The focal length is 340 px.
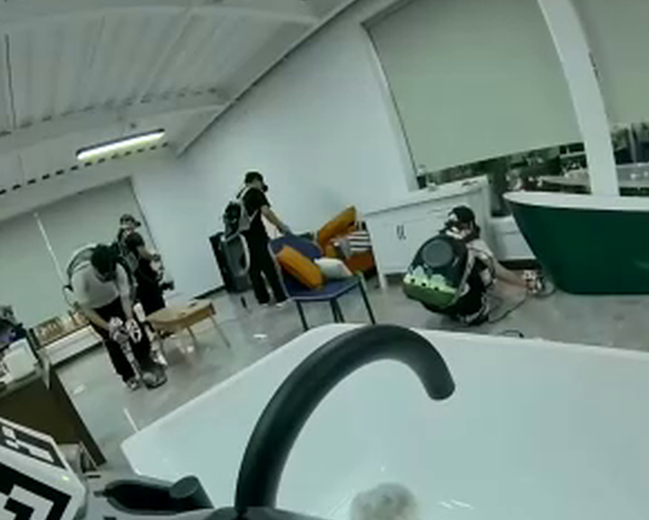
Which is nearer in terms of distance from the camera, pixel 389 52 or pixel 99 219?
pixel 389 52

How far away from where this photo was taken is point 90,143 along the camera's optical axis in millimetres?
3676

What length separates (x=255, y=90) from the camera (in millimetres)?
4262

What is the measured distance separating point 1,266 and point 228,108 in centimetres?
376.6

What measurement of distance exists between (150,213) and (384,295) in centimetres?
338.8

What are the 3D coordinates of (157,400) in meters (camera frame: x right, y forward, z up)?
(-1.194, 2.089, -0.991)

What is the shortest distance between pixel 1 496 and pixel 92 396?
3.204 meters

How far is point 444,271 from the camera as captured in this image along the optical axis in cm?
182.1

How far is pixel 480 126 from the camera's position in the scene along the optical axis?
9.548ft

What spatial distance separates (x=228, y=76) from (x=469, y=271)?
12.361 ft

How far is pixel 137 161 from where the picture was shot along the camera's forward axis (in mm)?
4392

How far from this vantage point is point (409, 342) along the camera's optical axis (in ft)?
0.730

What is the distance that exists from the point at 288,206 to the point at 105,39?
2.829 m

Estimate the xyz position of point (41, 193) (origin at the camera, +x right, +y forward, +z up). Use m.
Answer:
(-3.636, 3.598, 1.103)

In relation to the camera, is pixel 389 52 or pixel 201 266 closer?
pixel 389 52

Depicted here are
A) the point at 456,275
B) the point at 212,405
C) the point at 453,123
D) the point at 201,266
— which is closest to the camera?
the point at 212,405

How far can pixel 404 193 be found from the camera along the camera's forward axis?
347.1 cm

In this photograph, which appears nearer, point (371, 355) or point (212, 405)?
point (371, 355)

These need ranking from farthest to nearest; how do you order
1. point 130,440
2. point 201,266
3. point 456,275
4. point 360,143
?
point 201,266 > point 360,143 > point 456,275 > point 130,440

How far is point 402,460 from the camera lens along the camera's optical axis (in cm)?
85.8

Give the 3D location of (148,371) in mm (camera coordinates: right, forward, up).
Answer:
(-1437, 2416, -884)

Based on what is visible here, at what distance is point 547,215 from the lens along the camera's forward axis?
6.646 feet

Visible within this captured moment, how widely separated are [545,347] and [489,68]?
2.842 metres
